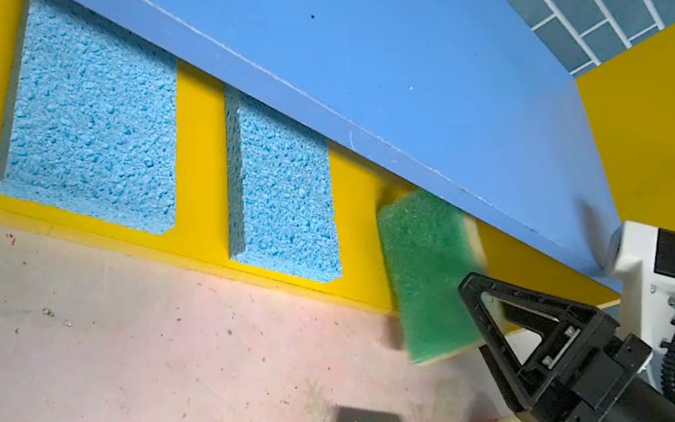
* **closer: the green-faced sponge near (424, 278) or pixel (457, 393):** The green-faced sponge near (424, 278)
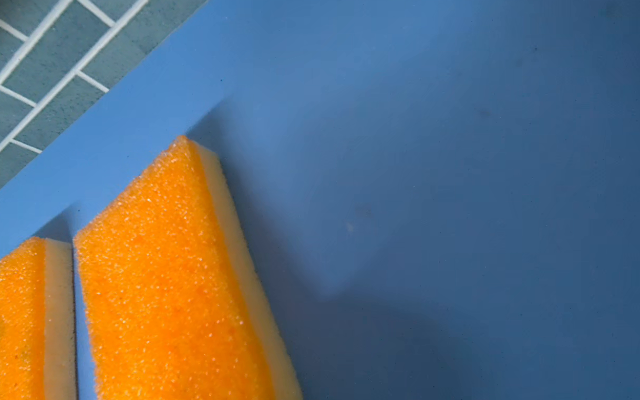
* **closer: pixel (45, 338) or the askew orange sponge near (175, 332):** The askew orange sponge near (175, 332)
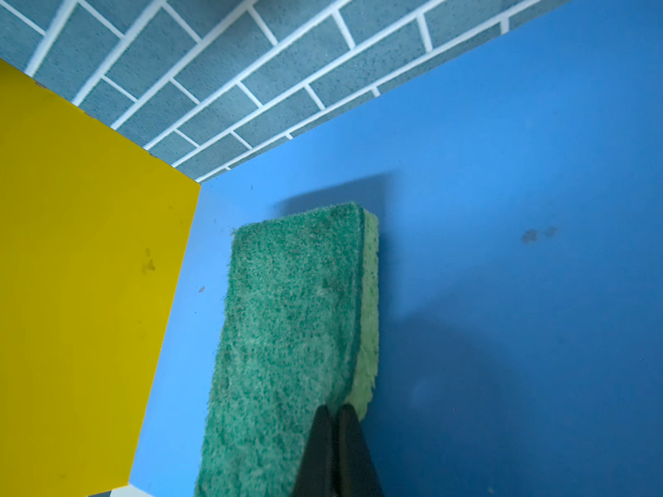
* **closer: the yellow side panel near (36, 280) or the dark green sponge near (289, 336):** The dark green sponge
